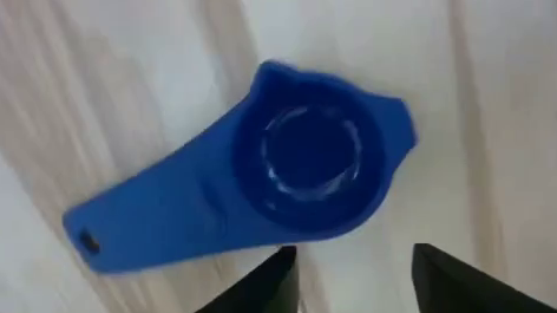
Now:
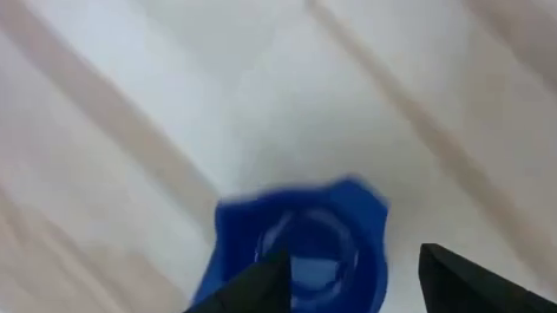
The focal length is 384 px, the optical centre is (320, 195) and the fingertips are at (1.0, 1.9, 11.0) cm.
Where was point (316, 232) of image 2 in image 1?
[335, 132]
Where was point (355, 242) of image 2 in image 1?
[361, 158]
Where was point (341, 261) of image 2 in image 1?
[346, 169]
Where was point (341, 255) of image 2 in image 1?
[350, 165]
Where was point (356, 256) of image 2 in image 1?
[357, 170]
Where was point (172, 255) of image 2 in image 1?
[178, 87]
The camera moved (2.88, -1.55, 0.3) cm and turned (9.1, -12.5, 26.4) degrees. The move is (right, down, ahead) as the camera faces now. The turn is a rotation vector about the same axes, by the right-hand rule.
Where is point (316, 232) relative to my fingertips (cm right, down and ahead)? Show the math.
Same point in image 1: (335, 132)
Lens distortion: small
Corrected for the turn = (335, 132) rotated by (-9.1, 12.5, -26.4) degrees = (401, 172)
Shift in x = 401 - 316 = 85 px
Pixels from centre = 401 - 320 = 81 px
Depth = (focal length · move right - pixels from centre · move ahead) / shift = (384 · 2.88 - 81 · 0.3) / 85 = (1105.92 - 24.3) / 85 = 1081.62 / 85 = 12.7 cm
Right of the camera = (x - centre x) · depth / focal length = (316 - 320) · 12.7 / 384 = -0.1 cm
Down from the camera = (y - centre y) · depth / focal length = (232 - 195) · 12.7 / 384 = 1.2 cm
From the fingertips = (right, down, depth) - fingertips = (-0.1, 1.2, 12.7) - (1.0, 1.9, 11.0) = (-1.1, -0.7, 1.7) cm
Between the fingers? no
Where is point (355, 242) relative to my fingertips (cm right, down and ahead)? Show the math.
Same point in image 1: (361, 158)
Lens distortion: small
Corrected for the turn = (361, 158) rotated by (-9.1, 12.5, -26.4) degrees = (438, 182)
Shift in x = 438 - 355 = 83 px
Pixels from centre = 438 - 320 = 118 px
Depth = (focal length · move right - pixels from centre · move ahead) / shift = (384 · 2.88 - 118 · 0.3) / 83 = (1105.92 - 35.4) / 83 = 1070.52 / 83 = 12.9 cm
Right of the camera = (x - centre x) · depth / focal length = (355 - 320) · 12.9 / 384 = 1.2 cm
Down from the camera = (y - centre y) · depth / focal length = (242 - 195) · 12.9 / 384 = 1.6 cm
From the fingertips = (right, down, depth) - fingertips = (1.2, 1.6, 12.9) - (1.0, 1.9, 11.0) = (0.2, -0.3, 1.9) cm
Between the fingers? no
